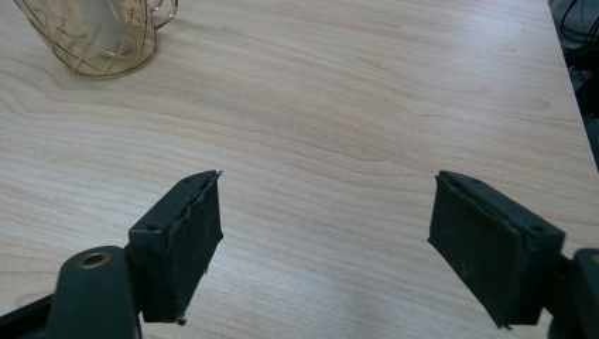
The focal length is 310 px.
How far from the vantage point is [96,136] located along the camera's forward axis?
18.7cm

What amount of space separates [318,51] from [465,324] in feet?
0.669

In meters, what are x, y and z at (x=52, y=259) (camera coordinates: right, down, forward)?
(-0.117, 0.043, 0.145)

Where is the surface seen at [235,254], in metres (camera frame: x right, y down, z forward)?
(-0.031, 0.042, 0.149)

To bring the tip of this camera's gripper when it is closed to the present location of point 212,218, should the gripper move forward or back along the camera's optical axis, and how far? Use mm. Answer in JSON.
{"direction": "back", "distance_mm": 19}

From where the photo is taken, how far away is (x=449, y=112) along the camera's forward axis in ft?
0.692

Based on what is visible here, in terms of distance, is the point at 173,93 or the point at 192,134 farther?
the point at 173,93

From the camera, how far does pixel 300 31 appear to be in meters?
0.259

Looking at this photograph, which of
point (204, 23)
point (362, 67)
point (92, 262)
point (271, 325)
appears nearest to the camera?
point (92, 262)

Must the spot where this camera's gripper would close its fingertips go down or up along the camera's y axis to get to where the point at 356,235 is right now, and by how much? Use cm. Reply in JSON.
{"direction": "down", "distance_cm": 2.7}

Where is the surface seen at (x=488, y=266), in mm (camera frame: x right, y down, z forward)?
(45, 23, 72)

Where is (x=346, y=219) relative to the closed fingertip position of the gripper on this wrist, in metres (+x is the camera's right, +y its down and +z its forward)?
(0.016, 0.020, 0.050)

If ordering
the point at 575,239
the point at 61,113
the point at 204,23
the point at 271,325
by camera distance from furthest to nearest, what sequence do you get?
the point at 204,23, the point at 61,113, the point at 575,239, the point at 271,325

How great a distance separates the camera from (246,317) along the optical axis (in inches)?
5.26

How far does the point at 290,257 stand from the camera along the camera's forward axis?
149mm

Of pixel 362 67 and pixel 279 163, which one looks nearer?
pixel 279 163

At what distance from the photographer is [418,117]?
0.676ft

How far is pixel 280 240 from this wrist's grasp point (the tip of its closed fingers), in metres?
0.054

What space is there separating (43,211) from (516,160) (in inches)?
10.66

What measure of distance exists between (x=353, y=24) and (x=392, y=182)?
0.533 feet

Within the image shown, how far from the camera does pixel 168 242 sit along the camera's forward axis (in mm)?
67

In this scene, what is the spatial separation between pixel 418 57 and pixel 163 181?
0.690ft

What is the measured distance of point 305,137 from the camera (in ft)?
0.632

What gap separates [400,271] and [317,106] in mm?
116

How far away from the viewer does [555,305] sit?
2.43 inches

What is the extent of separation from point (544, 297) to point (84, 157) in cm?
21.3

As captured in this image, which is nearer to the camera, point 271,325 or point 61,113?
point 271,325
